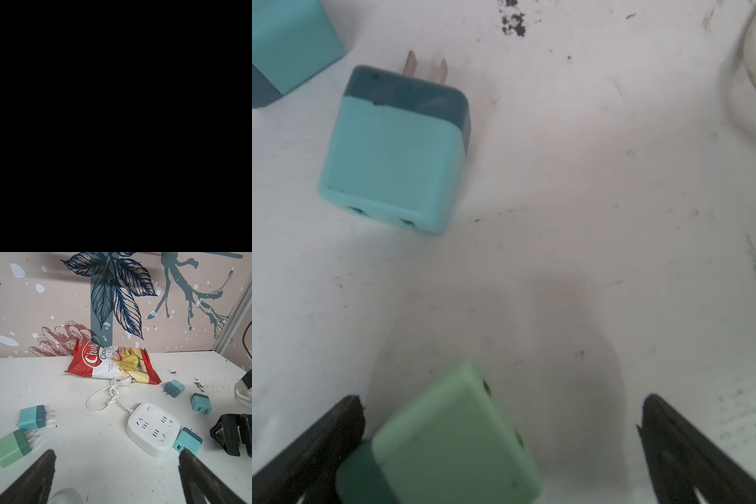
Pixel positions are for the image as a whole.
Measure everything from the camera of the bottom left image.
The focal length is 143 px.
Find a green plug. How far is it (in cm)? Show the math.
Pixel: (11, 448)
Edge pixels: (8, 435), (21, 457)
Span in pixels = √((21 − 8)² + (457 − 435)²) = 26 px
Real span ≈ 4.3 cm
Distance from the camera = focal length × real span / span in pixels = 143 × 4.3 / 26 = 23.6 cm
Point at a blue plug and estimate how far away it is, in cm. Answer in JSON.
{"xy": [32, 419], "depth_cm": 28.6}
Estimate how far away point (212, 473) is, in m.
0.07
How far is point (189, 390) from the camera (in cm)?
45.6
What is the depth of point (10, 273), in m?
0.39
